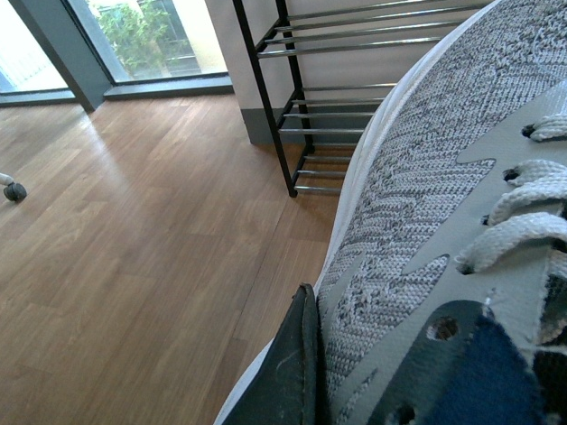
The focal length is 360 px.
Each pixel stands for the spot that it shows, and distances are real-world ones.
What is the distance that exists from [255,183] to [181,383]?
20.77 inches

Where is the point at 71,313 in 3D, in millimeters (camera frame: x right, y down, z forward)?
(-468, 224, 785)

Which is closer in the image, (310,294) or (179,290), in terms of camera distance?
(310,294)

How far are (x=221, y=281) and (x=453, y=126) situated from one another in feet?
2.29

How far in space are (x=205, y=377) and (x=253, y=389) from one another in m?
0.62

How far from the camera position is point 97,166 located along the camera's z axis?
124.0cm

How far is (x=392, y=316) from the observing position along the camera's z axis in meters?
0.07

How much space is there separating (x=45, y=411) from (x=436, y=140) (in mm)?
811

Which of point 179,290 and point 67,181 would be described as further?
point 67,181

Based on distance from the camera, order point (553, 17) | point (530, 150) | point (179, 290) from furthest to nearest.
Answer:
point (179, 290)
point (553, 17)
point (530, 150)

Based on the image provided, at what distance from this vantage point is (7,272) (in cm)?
93.5

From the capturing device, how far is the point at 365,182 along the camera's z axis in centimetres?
12.5

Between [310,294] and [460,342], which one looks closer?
[460,342]

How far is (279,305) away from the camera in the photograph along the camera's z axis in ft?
2.23

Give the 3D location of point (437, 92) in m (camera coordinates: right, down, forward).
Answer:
(0.050, -0.039, 0.117)

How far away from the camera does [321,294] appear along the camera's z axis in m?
0.09

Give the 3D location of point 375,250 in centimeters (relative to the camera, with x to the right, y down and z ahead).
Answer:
(2.2, 0.9, 8.5)

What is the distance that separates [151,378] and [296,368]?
2.201ft

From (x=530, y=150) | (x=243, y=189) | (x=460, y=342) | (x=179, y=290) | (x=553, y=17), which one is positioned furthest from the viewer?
(x=243, y=189)

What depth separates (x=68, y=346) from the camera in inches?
28.56

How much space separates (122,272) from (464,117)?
875 millimetres

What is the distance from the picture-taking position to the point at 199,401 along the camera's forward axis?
1.935 ft

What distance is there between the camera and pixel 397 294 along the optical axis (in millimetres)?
72
